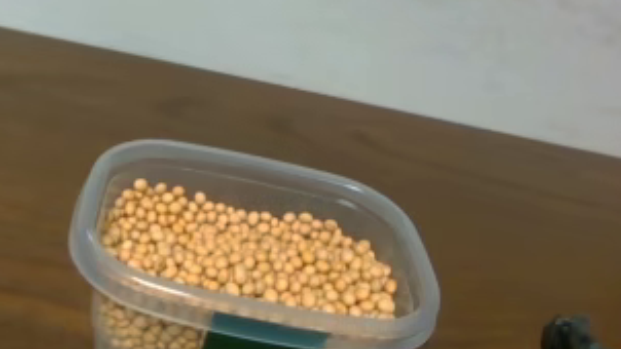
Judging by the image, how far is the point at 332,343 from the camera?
0.263 m

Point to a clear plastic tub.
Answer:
(87,245)

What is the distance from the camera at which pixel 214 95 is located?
565 mm

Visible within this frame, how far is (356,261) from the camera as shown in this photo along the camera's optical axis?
0.319 meters

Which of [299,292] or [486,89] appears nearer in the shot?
[299,292]

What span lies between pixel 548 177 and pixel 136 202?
0.408 m

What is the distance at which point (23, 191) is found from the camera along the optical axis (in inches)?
14.98

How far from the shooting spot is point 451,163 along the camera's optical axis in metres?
0.577

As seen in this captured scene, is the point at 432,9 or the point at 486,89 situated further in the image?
the point at 486,89

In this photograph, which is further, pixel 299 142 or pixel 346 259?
pixel 299 142

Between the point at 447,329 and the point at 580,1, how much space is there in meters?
0.383

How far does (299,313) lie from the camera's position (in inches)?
10.21

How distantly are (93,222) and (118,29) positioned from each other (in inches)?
14.30

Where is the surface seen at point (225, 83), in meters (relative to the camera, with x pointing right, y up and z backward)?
(-0.078, 0.082, -0.593)

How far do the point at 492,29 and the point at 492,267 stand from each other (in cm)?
27.1

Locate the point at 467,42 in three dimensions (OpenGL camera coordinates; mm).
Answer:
(139, 122, -644)

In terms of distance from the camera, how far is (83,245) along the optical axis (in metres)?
0.253

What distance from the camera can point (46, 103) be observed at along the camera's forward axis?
1.565 ft
